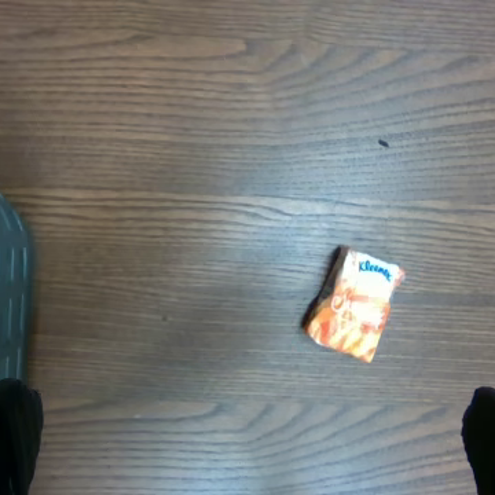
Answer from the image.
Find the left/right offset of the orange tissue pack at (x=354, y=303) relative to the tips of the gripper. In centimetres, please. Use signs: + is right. 7.6
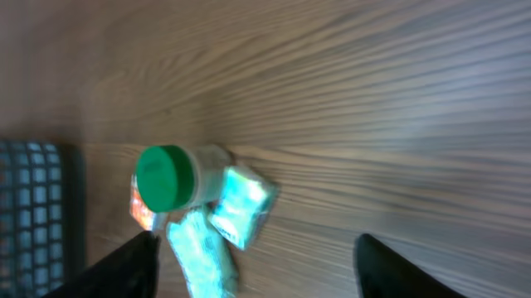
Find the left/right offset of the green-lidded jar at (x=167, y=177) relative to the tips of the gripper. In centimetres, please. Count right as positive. -8.9
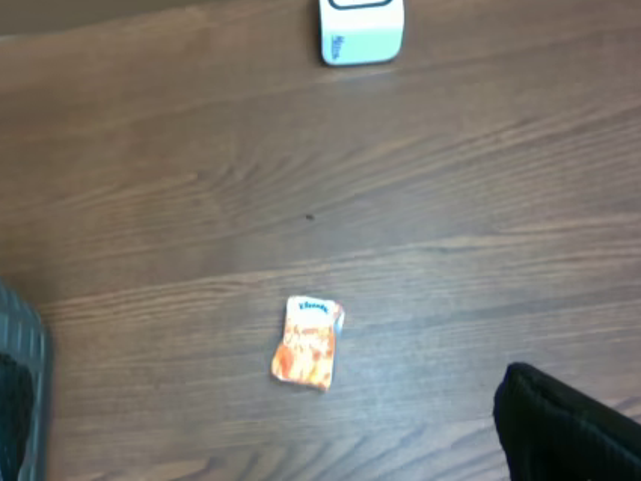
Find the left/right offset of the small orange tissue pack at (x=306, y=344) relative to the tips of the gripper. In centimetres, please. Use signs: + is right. 4.1
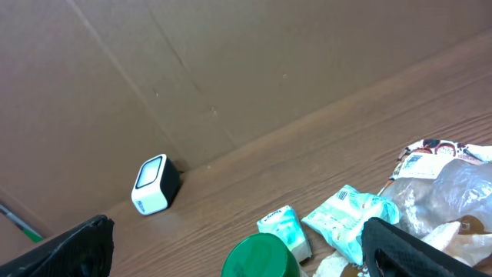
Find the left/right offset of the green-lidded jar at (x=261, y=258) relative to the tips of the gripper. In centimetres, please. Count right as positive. 1.5
